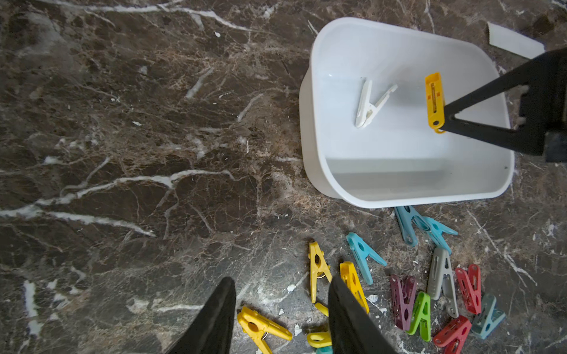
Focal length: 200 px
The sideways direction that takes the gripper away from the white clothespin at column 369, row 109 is left.
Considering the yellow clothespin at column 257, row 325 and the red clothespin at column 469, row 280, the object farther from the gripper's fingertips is the red clothespin.
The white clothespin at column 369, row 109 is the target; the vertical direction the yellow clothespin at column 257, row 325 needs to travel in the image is up.
